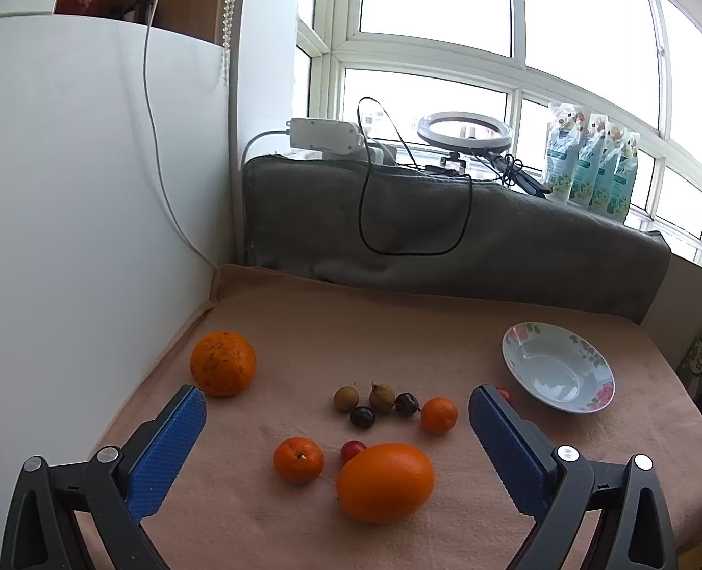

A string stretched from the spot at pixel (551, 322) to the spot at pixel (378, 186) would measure 35.8 cm.
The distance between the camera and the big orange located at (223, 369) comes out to 28.0 cm.
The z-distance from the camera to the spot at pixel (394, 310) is 46.1 cm.
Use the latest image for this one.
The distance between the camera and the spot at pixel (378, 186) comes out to 41.1 cm.
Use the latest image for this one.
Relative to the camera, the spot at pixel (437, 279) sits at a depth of 45.3 cm.
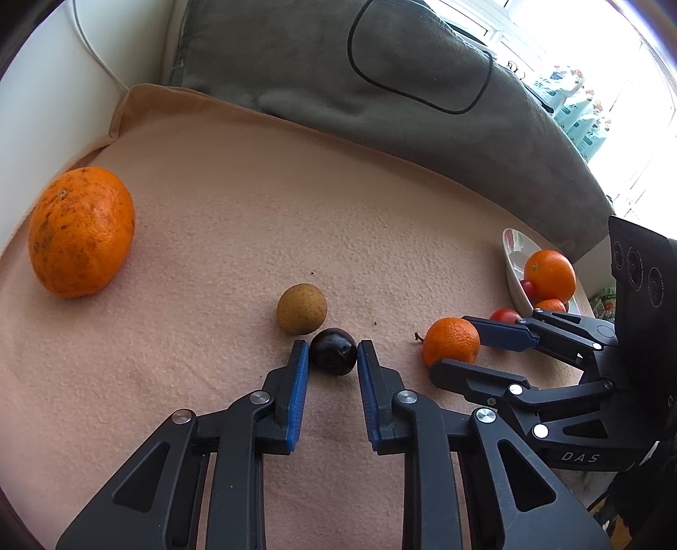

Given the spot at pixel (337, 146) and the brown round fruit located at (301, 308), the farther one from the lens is the spot at pixel (337, 146).
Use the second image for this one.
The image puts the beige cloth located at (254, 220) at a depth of 16.3 cm.
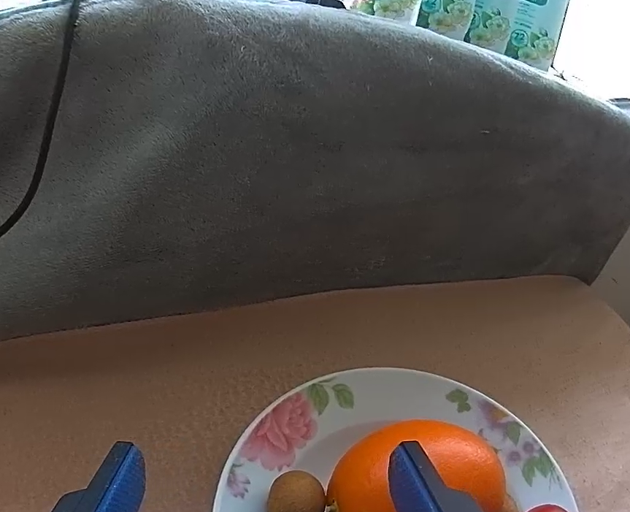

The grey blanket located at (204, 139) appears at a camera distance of 19.4 cm.
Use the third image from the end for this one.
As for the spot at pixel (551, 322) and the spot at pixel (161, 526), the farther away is the spot at pixel (551, 322).
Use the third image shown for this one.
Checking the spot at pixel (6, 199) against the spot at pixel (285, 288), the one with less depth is the spot at pixel (6, 199).
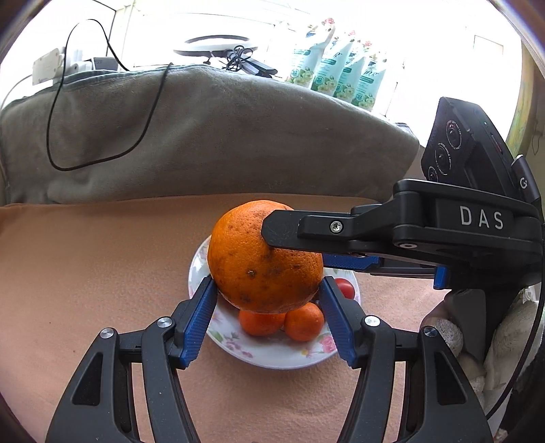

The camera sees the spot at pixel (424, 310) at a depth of 23.3 cm.
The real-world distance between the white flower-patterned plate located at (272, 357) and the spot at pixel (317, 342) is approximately 4.6 cm.
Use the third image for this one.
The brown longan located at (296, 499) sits 15.5 cm from the camera.
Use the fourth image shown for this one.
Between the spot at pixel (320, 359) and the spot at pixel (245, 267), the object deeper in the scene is the spot at pixel (320, 359).
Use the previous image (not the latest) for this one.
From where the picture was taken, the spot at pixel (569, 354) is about 31.8 cm away.
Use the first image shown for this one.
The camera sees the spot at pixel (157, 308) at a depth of 31.0 cm.
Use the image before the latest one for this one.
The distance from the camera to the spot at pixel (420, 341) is 28.9 cm.
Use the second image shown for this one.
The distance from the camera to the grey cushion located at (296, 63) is 19.7 cm.
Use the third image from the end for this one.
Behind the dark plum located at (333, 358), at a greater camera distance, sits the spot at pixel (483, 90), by 7.3 cm.
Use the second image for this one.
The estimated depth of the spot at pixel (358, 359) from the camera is 11.2 cm.
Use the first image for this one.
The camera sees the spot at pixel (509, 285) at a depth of 45.2 cm.
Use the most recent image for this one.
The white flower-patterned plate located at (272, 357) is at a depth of 14.5 cm.
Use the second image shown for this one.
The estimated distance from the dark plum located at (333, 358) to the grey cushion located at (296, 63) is 27.5 cm.
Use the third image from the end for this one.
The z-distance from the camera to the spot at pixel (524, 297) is 18.3 cm.
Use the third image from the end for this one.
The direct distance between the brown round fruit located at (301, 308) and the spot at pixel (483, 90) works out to 29.0 cm.
